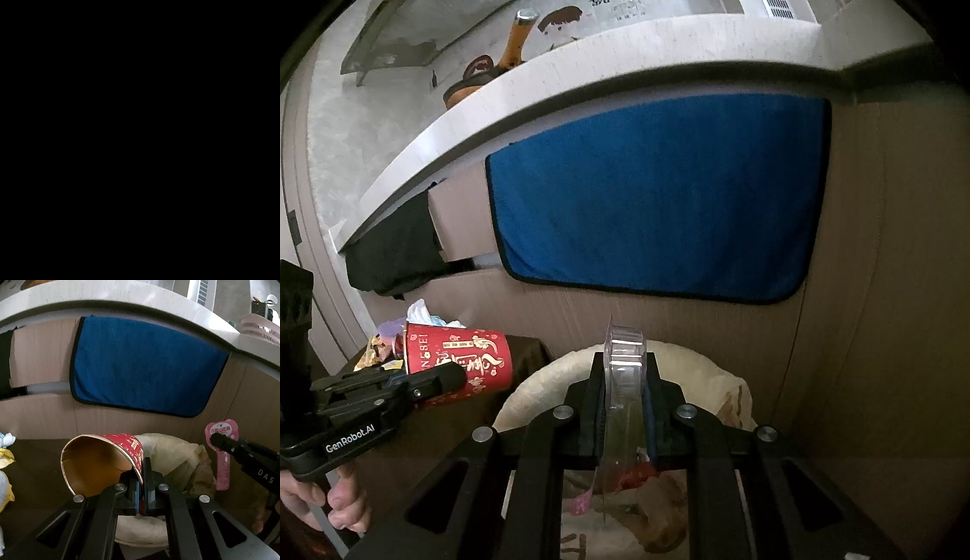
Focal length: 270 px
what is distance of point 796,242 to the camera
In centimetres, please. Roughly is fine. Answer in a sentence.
It's about 22 cm away.

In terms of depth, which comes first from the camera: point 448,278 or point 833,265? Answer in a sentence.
It looks like point 833,265 is nearer.

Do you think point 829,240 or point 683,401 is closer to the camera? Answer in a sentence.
It's point 683,401.

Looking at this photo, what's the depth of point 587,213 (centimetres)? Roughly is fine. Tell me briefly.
26 cm.

